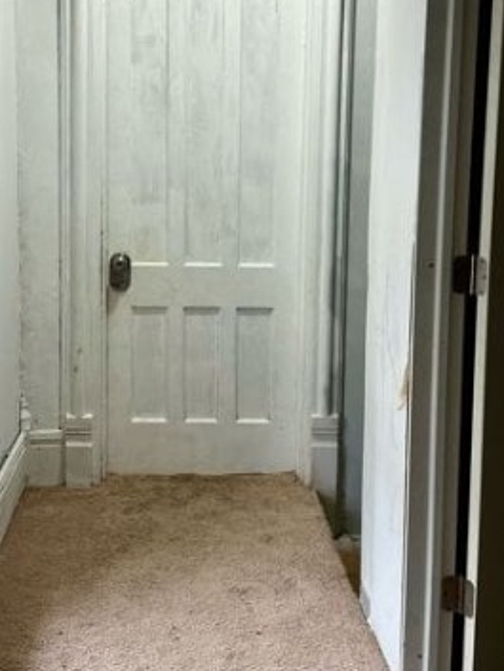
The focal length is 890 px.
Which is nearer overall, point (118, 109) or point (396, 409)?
point (396, 409)

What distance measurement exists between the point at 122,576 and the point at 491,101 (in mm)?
1715

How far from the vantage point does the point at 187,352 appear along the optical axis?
340 centimetres

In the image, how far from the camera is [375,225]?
7.77 ft

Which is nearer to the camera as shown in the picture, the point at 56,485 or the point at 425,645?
the point at 425,645

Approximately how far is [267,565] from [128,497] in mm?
683

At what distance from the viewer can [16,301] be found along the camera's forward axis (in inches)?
123

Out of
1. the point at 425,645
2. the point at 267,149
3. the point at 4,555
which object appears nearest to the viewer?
the point at 425,645

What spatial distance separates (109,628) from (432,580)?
0.88 metres

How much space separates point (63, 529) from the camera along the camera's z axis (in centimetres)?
299

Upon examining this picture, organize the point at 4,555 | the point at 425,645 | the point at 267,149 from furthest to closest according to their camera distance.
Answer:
the point at 267,149, the point at 4,555, the point at 425,645

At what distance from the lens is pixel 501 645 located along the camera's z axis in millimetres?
2131

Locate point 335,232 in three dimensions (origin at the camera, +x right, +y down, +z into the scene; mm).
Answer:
(296, -371, 3185)

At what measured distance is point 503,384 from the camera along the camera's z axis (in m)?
1.99

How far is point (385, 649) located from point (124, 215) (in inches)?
68.6

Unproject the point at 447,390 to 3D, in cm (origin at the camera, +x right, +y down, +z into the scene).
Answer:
(43, 12, 202)

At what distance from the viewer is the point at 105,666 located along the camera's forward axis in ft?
7.36

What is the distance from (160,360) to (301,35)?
4.32 ft

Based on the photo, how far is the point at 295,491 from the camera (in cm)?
335

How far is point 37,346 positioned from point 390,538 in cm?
156

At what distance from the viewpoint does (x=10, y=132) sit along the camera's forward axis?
9.68ft

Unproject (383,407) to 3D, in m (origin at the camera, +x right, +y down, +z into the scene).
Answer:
(0.33, 0.18, 2.32)

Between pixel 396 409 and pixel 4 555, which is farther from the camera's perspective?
pixel 4 555
